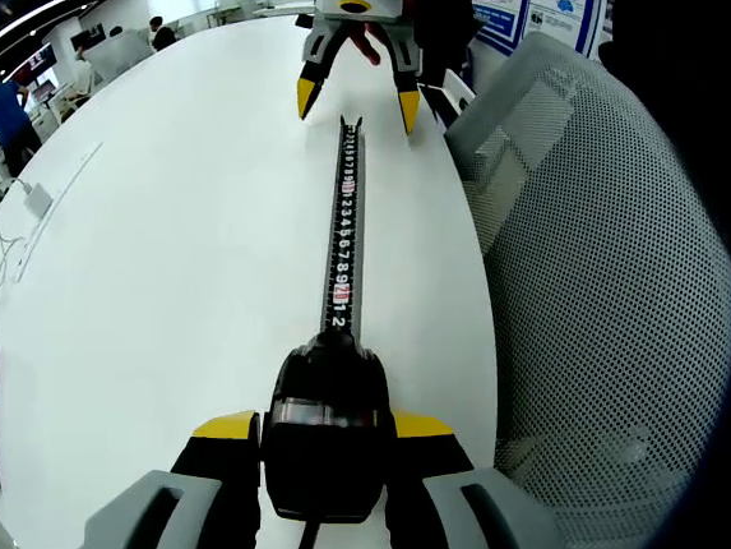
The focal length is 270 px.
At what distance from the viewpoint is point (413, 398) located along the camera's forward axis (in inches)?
6.28

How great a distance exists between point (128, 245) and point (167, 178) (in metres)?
0.093

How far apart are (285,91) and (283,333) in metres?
0.374

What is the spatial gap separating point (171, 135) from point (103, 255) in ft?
0.664

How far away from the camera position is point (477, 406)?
6.33 inches

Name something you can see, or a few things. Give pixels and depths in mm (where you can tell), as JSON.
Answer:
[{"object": "black tape measure case", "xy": [325, 434], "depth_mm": 70}, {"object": "grey mesh chair", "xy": [605, 317]}]

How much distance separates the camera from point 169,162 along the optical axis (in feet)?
0.796

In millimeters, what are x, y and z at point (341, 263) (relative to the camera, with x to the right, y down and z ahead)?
(-17, -8, 194)

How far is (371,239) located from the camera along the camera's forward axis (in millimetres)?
214

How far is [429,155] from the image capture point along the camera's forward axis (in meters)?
0.283

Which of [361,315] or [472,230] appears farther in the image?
[472,230]

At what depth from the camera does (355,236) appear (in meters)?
0.206

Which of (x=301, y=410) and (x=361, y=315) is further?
(x=361, y=315)

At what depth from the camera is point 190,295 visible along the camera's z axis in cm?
17.2

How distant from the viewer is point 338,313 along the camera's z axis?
0.577 ft

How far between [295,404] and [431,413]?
0.113m

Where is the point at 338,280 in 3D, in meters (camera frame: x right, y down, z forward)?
(-0.019, 0.004, 0.188)
